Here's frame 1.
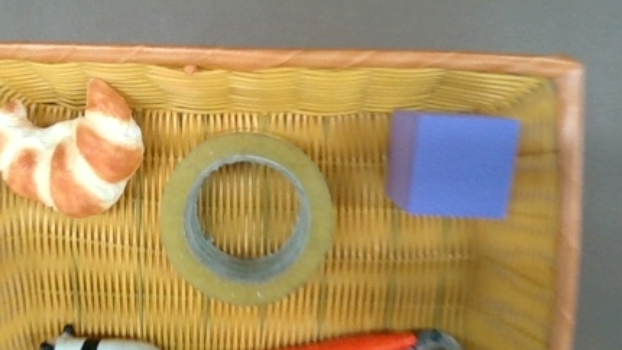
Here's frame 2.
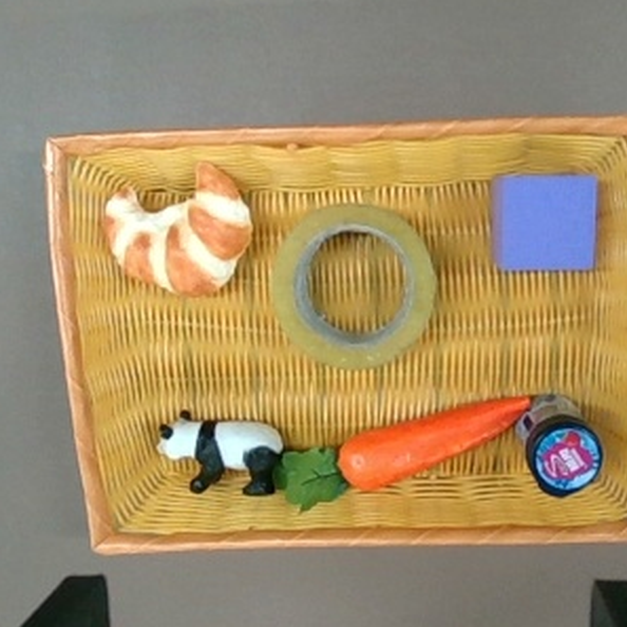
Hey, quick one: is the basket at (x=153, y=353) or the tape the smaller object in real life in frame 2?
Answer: The tape
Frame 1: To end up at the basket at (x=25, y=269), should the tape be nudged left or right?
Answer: Left
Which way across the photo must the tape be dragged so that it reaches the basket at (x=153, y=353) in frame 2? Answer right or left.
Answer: Left
